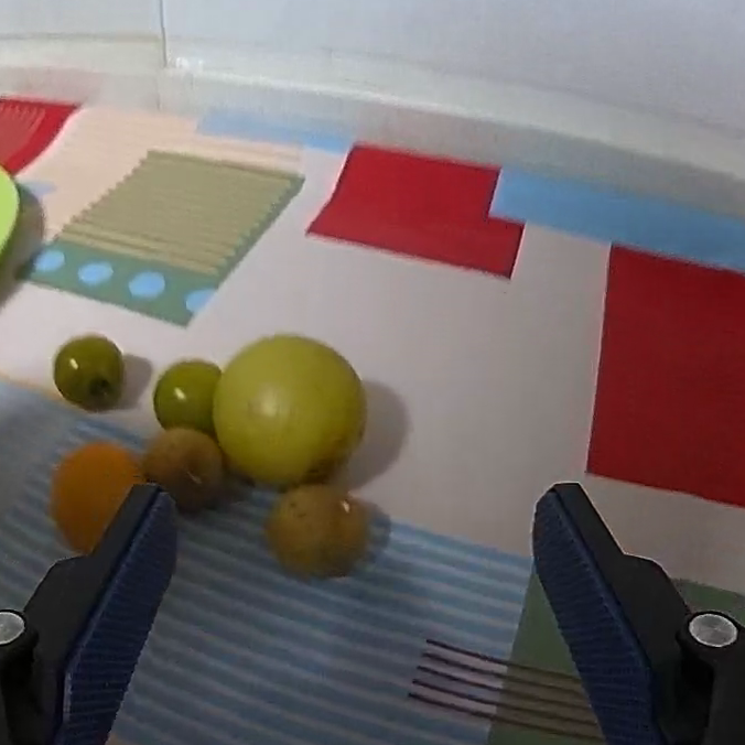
With the origin at the orange @ [90, 484] and x increasing to the left in the image, is the green fruit @ [287, 405]'s x coordinate negative or positive? Format: JSON -> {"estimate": "negative"}
Reading the scene left to right like a line of text, which comes first, the orange @ [90, 484] or the green fruit @ [287, 405]? Format: JSON -> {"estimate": "the orange"}
